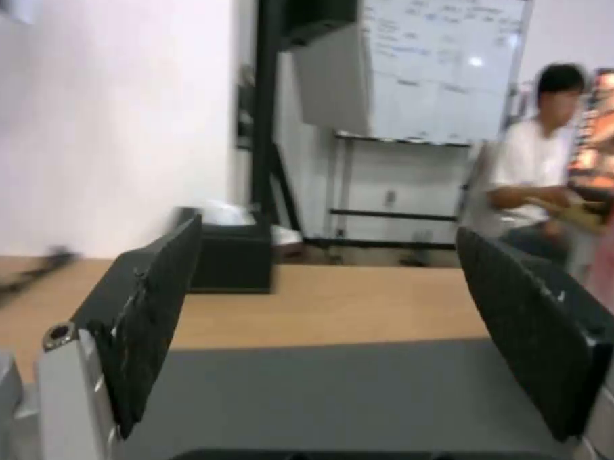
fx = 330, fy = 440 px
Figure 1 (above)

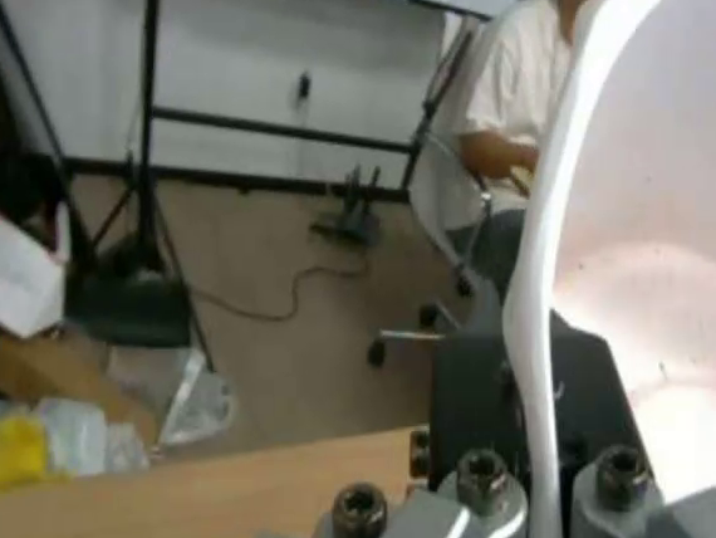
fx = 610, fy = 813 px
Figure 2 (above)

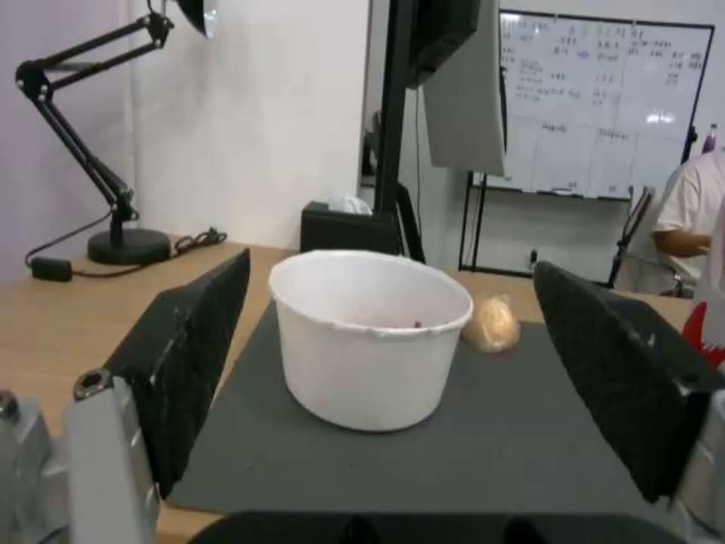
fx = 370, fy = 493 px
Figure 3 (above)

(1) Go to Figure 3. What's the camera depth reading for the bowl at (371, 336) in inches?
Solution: 12 inches
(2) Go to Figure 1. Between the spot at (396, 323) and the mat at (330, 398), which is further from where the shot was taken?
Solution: the spot at (396, 323)
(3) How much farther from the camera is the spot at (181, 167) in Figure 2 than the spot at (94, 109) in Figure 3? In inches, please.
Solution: 85 inches
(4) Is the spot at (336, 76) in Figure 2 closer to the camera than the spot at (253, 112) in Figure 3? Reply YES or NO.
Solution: NO
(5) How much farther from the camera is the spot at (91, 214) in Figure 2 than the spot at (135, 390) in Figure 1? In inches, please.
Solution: 101 inches
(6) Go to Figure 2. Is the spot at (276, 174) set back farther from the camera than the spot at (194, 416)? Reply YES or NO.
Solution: YES
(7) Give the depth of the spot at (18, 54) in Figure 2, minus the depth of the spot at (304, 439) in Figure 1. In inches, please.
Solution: 80 inches
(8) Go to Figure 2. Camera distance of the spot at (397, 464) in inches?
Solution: 28 inches
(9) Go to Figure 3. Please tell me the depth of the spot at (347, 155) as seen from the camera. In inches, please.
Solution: 34 inches
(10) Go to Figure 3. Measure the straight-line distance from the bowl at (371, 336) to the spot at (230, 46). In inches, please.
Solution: 28 inches
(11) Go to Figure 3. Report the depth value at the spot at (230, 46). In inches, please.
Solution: 32 inches
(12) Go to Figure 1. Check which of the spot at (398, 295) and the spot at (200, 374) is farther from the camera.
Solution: the spot at (398, 295)
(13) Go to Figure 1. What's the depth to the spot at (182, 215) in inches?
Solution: 26 inches
